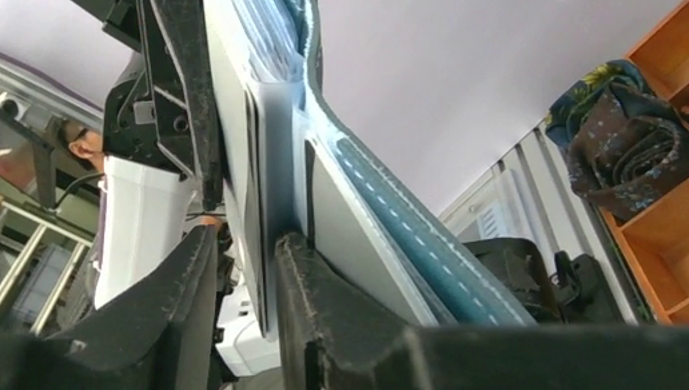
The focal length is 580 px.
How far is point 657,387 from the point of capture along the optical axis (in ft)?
0.117

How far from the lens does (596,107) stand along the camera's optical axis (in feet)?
1.761

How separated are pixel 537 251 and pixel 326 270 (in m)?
0.383

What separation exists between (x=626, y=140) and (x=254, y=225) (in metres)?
0.460

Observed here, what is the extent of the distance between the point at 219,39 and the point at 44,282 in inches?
172.36

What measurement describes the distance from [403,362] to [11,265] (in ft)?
15.037

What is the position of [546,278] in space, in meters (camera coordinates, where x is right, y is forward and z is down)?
(0.145, 0.452, 0.060)

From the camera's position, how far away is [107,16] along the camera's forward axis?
0.953 ft

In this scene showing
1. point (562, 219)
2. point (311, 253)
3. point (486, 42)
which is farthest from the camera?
point (486, 42)

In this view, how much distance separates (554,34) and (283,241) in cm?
60.6

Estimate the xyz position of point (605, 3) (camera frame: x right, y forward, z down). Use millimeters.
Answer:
(265, 631, -198)

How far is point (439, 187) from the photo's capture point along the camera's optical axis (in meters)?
0.795

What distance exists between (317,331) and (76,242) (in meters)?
4.610

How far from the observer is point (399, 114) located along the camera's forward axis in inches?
28.44

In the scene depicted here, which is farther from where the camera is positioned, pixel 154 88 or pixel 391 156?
pixel 391 156

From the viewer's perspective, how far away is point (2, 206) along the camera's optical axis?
383.5 cm

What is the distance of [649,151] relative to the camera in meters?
0.508

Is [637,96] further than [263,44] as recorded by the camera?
Yes

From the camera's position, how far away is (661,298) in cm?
43.6

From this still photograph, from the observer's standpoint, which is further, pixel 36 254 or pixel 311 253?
pixel 36 254

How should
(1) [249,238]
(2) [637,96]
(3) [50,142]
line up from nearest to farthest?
(1) [249,238]
(2) [637,96]
(3) [50,142]

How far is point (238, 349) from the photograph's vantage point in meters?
0.460

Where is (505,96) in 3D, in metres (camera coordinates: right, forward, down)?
(0.184, 0.705, -0.115)
